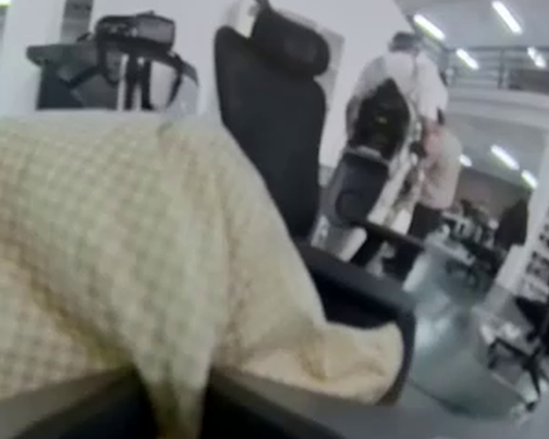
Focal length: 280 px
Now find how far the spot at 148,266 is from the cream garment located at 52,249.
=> 1.6 in.
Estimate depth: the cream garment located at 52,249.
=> 3.2 in.
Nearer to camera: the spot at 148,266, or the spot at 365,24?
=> The spot at 148,266.
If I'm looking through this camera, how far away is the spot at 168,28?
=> 34.0 in.
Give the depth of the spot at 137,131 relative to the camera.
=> 4.1 in.
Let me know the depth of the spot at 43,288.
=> 3.2 in.
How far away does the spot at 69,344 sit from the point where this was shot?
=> 3.2 in.
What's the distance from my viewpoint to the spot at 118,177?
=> 3.8 in.
